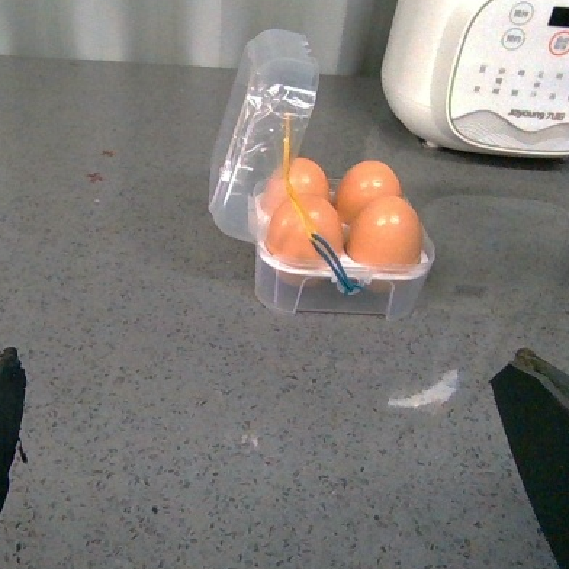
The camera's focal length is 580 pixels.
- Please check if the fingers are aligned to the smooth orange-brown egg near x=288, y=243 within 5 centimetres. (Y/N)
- N
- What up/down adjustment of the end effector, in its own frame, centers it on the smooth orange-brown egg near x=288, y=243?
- It's 8.6 centimetres down in the gripper's frame.
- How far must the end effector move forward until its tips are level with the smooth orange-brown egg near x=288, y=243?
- Still 19.8 centimetres.
